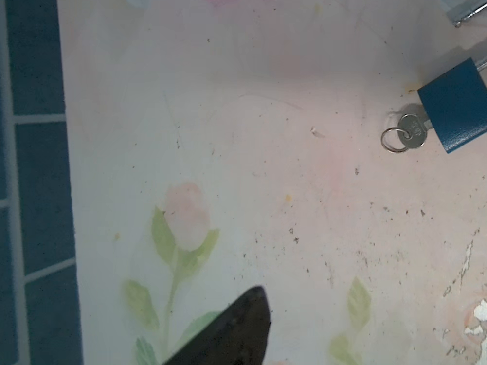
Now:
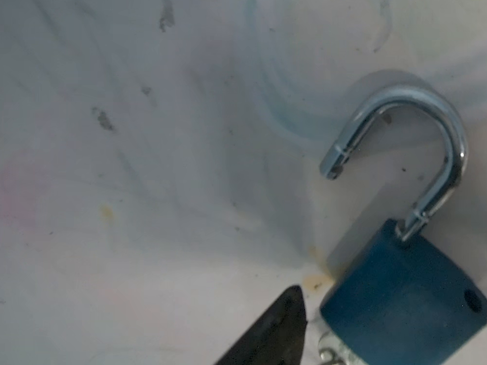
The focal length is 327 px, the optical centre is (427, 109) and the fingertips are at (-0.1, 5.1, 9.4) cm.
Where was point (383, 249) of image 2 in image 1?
[467, 64]
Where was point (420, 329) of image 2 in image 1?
[469, 109]
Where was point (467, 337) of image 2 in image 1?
out of view
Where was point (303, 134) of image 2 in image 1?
[448, 4]
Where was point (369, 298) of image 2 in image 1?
[451, 85]
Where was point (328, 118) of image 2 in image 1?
[464, 1]
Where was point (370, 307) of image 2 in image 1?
[449, 90]
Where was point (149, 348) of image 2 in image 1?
[281, 100]
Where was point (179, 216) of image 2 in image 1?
[356, 24]
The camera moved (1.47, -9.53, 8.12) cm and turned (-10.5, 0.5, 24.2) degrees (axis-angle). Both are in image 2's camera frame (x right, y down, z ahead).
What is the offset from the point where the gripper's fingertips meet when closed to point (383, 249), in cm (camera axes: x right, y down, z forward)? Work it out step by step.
Same point in image 1: (467, 64)
Lens distortion: small
Corrected for the turn = (467, 64) rotated by (10.5, -0.5, -24.2) degrees = (430, -10)
Disparity in y = -10 - 249 = -259 px
Pixels from centre = -10 - 109 = -119 px
Depth = (focal length * move down - pixels from centre * move ahead) / disparity = (327 * (-9.53) - (-119) * 8.12) / (-259) = (-3116.31 - (-966.28)) / (-259) = -2150.03 / (-259) = 8.3 cm
Right of the camera: about -1.1 cm
Down from the camera: about 3.3 cm
From the fingertips = (right, down, depth) - fingertips = (-1.1, 3.3, 8.3) - (-0.1, 5.1, 9.4) = (-1.0, -1.8, -1.1) cm
Between the fingers? no
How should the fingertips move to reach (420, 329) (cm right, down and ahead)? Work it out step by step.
Same point in image 1: (469, 109)
Lens distortion: small
Corrected for the turn = (469, 109) rotated by (10.5, -0.5, -24.2) degrees = (451, 33)
Disparity in y = 33 - 329 = -296 px
Pixels from centre = 33 - 109 = -76 px
Depth = (focal length * move down - pixels from centre * move ahead) / disparity = (327 * (-9.53) - (-76) * 8.12) / (-296) = (-3116.31 - (-617.12)) / (-296) = -2499.19 / (-296) = 8.4 cm
Right of the camera: about -0.2 cm
Down from the camera: about 5.3 cm
From the fingertips = (right, down, depth) - fingertips = (-0.2, 5.3, 8.4) - (-0.1, 5.1, 9.4) = (-0.1, 0.2, -1.0) cm
Between the fingers? yes
